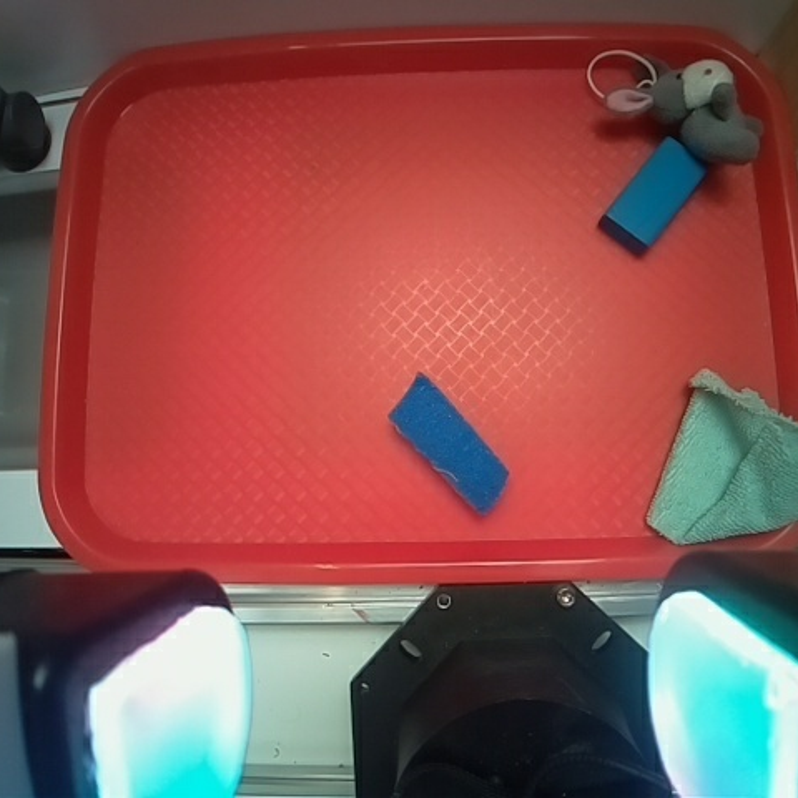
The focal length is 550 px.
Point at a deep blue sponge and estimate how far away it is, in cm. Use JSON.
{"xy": [448, 443], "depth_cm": 29.4}
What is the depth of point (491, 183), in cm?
32.1
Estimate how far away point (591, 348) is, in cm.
31.1
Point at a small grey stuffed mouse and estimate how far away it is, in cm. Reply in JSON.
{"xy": [697, 108], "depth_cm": 30.1}
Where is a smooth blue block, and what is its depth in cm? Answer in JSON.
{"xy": [652, 195], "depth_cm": 31.0}
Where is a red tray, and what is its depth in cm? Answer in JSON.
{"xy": [424, 50], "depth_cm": 31.8}
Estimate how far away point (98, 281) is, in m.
0.322
